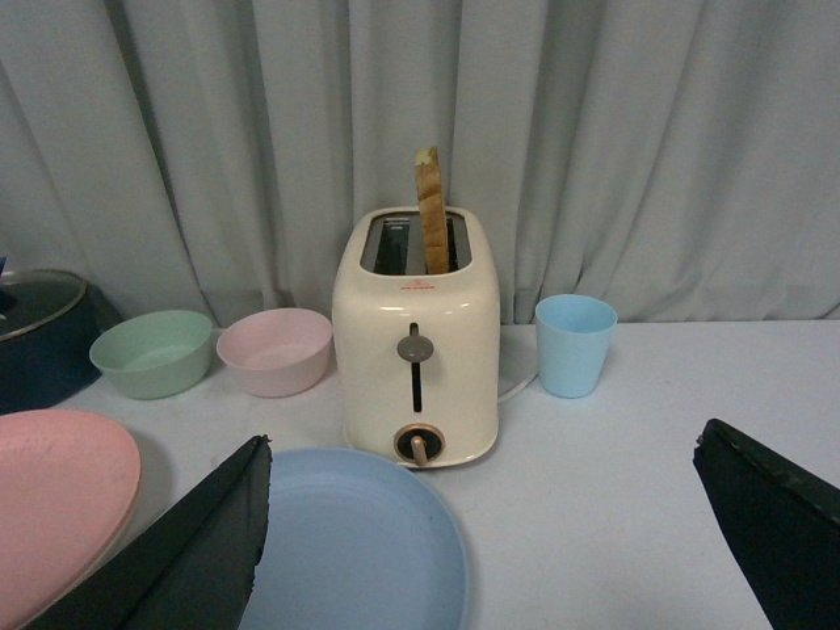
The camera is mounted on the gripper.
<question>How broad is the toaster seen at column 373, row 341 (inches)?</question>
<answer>About 4.8in</answer>
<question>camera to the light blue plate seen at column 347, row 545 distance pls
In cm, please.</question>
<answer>About 37.5cm</answer>
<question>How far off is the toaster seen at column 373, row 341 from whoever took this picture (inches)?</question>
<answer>About 14.7in</answer>
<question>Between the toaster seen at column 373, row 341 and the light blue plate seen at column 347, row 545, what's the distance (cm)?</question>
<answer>About 14.8cm</answer>
